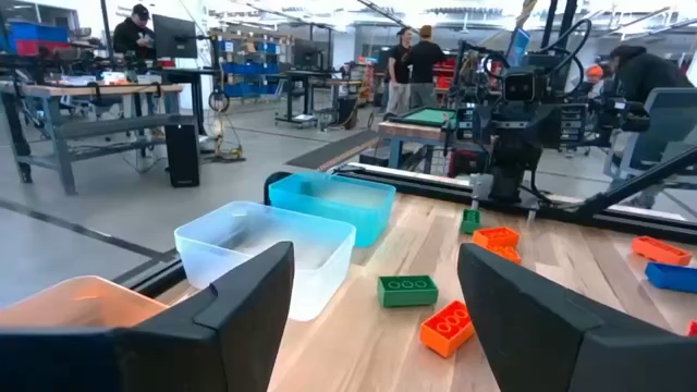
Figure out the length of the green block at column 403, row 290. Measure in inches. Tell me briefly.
Approximately 2.6 inches.
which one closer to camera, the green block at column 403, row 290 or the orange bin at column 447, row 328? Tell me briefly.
It looks like the orange bin is nearer.
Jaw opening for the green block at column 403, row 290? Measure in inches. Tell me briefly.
1.3 inches wide.
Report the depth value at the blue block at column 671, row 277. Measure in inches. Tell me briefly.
Depth: 18.1 inches.
